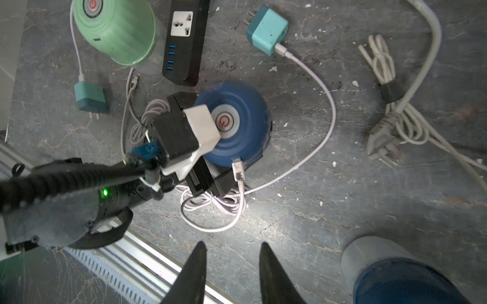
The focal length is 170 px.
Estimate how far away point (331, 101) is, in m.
0.235
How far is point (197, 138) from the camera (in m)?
0.136
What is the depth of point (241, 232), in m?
0.283
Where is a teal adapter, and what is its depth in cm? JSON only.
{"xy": [266, 32], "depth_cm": 23.2}
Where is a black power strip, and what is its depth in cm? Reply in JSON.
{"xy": [188, 17], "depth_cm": 26.1}
